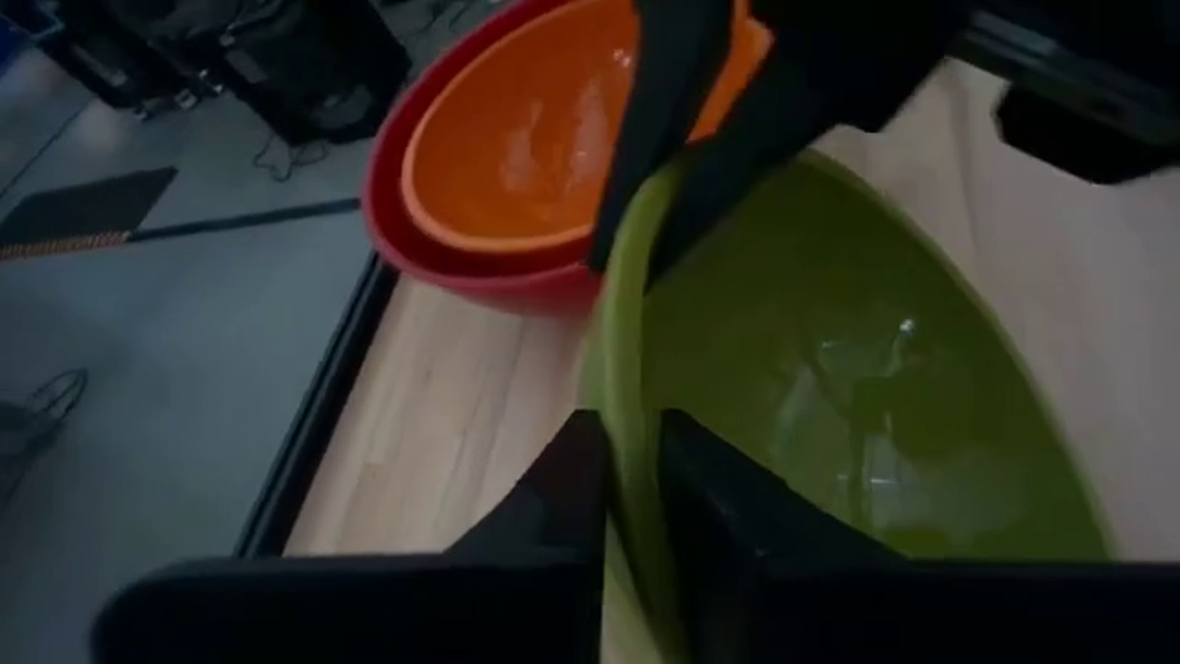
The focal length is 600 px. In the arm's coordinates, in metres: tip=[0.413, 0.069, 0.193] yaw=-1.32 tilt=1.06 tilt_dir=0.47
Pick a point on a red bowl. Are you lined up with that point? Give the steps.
Red bowl: at (539, 283)
Spot straight below the gripper: (649, 442)
Gap right in the picture ~ -0.064 m
Gap up in the picture ~ 0.126 m
Picture right, in the arm's axes = (cos(yaw), sin(yaw)) = (cos(-1.32), sin(-1.32)) = (0.248, -0.969)
Picture up, in the arm's axes = (-sin(yaw), cos(yaw)) = (0.969, 0.248)
Move = gap right * picture right + gap up * picture up = -0.064 * (0.248, -0.969) + 0.126 * (0.969, 0.248) = (0.106, 0.093) m
Goal = tip + move = (0.413, 0.069) + (0.106, 0.093) = (0.519, 0.162) m
Distance to move = sqrt(0.106**2 + 0.093**2) = 0.141 m
Lined up (within 0.02 m)? 0.141 >= 0.02, so no
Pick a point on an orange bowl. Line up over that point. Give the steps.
Orange bowl: at (506, 166)
Spot straight below the gripper: (649, 442)
Gap right in the picture ~ -0.113 m
Gap up in the picture ~ 0.274 m
Picture right, in the arm's axes = (cos(yaw), sin(yaw)) = (cos(-1.32), sin(-1.32)) = (0.248, -0.969)
Picture up, in the arm's axes = (-sin(yaw), cos(yaw)) = (0.969, 0.248)
Move = gap right * picture right + gap up * picture up = -0.113 * (0.248, -0.969) + 0.274 * (0.969, 0.248) = (0.237, 0.177) m
Goal = tip + move = (0.413, 0.069) + (0.237, 0.177) = (0.650, 0.246) m
Distance to move = sqrt(0.237**2 + 0.177**2) = 0.296 m
Lined up before the move (within 0.02 m)? 0.296 >= 0.02, so no
